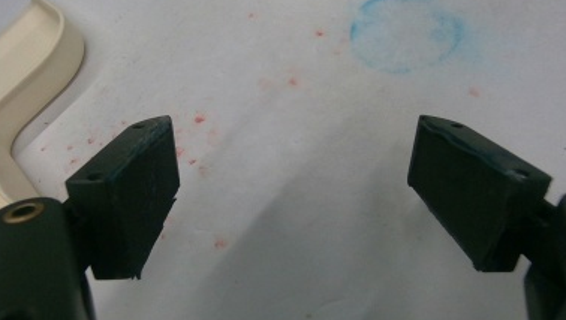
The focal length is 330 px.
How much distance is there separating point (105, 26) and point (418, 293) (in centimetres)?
21.9

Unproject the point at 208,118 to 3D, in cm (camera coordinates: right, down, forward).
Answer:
(-3.4, -1.9, 14.6)

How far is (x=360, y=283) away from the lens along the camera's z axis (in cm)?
10.4

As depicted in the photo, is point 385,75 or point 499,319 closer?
point 499,319

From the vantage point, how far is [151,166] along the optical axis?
88mm

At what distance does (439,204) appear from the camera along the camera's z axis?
0.087 m

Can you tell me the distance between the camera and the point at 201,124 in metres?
0.146

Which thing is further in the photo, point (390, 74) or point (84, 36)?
point (84, 36)

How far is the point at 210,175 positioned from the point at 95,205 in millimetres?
65

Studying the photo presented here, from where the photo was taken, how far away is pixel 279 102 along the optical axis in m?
0.141

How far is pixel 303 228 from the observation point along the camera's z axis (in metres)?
0.115

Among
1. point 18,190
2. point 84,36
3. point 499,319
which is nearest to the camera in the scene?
point 499,319

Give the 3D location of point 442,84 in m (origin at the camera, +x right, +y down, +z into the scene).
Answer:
(0.062, -0.029, 0.126)

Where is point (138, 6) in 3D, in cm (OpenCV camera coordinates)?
(-9.0, -9.5, 19.8)

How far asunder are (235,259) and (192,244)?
1.9cm

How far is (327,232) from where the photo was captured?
113 millimetres

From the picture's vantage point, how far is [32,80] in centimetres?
16.3

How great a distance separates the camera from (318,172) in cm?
12.3

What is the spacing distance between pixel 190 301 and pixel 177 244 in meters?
0.022

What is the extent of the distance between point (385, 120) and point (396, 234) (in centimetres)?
4.4

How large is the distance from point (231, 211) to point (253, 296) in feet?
0.105

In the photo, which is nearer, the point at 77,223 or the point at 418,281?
the point at 77,223

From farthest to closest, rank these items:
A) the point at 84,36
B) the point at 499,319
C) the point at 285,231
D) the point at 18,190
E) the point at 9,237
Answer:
the point at 84,36, the point at 18,190, the point at 285,231, the point at 499,319, the point at 9,237
